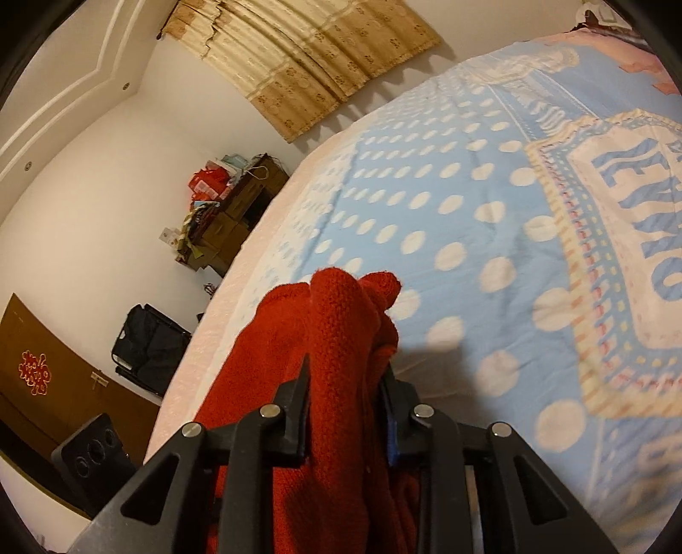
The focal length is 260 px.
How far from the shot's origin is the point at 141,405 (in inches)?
52.06

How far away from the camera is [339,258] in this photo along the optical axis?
0.365 m

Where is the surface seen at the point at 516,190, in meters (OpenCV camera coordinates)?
(0.169, -0.100, 0.200)

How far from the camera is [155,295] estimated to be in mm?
1662

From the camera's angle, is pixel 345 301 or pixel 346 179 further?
pixel 346 179

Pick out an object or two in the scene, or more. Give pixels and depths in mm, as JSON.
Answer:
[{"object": "bedspread", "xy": [469, 238], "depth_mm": 219}]

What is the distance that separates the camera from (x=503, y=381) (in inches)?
5.31

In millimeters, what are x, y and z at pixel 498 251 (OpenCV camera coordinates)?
(128, -34, 188)

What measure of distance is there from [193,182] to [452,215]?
2308mm

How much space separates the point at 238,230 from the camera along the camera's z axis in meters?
1.734

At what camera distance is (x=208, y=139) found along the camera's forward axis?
1984 millimetres

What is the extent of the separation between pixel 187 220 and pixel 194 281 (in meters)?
0.546

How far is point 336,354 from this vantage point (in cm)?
8.4

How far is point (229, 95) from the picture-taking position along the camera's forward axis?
5.107ft

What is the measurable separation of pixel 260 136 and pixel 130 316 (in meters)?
1.798

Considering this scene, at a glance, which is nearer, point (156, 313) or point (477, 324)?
point (477, 324)

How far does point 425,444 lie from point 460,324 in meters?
0.134

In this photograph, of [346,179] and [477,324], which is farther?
[346,179]
